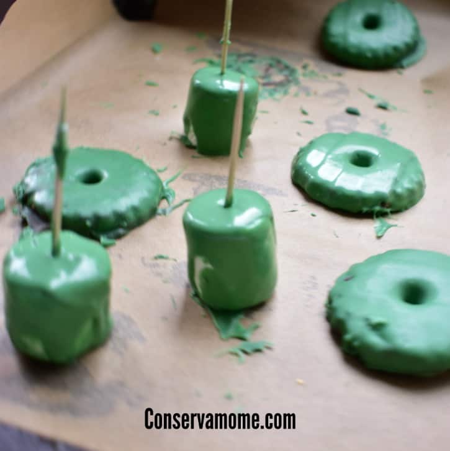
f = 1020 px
Before I do anything, I need to know how wide the green marshmallow on toothpick seen at column 231, row 240 is. Give it in millimetres.
=> 29
How long is the green coated ring cookie seen at column 95, row 192 in reality in millimetres?
=> 59
How wide is the wooden toothpick seen at column 59, row 176 from the gripper's point of view in millimetres?
=> 2
Held next to each other, which is bigger, the green marshmallow on toothpick seen at column 231, row 240 or the green candy splatter seen at column 247, row 349?
=> green marshmallow on toothpick
